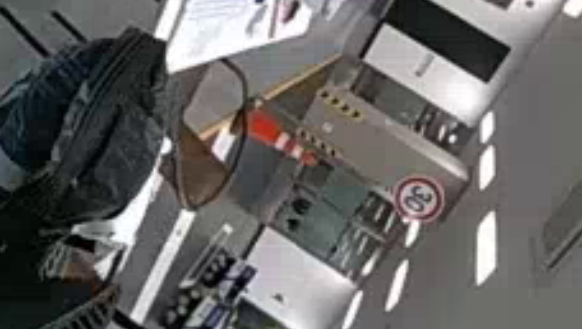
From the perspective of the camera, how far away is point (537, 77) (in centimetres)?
789.4

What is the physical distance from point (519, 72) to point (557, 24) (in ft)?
3.278

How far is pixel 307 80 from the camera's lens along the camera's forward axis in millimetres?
7601

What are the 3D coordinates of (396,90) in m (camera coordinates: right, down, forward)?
(1.987, -1.397, 10.250)

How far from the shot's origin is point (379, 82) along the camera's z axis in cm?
1031.9

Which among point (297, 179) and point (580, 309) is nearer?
point (580, 309)

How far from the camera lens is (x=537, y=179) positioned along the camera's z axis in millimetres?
5289

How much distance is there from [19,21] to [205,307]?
23.598ft

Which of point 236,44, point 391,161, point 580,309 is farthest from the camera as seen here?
point 391,161

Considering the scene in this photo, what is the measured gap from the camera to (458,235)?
22.228ft

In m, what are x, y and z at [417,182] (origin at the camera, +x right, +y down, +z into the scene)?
(1.132, 0.155, 4.927)

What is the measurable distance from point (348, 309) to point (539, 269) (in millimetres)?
6457

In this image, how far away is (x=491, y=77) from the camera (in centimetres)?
973.4

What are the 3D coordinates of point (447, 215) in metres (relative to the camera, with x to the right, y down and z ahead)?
(2.268, 0.730, 7.950)

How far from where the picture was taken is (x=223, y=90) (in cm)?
473.3

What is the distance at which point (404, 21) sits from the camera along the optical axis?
9.945 meters

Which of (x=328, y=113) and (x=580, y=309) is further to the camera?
(x=328, y=113)

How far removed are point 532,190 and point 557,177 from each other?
1.661 ft

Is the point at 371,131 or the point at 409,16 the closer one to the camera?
the point at 371,131

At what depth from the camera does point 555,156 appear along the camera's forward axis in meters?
5.209

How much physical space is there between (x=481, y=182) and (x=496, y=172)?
0.508 m

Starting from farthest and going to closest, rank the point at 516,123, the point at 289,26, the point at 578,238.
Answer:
the point at 516,123 → the point at 578,238 → the point at 289,26

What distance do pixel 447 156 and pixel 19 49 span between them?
7.341 meters
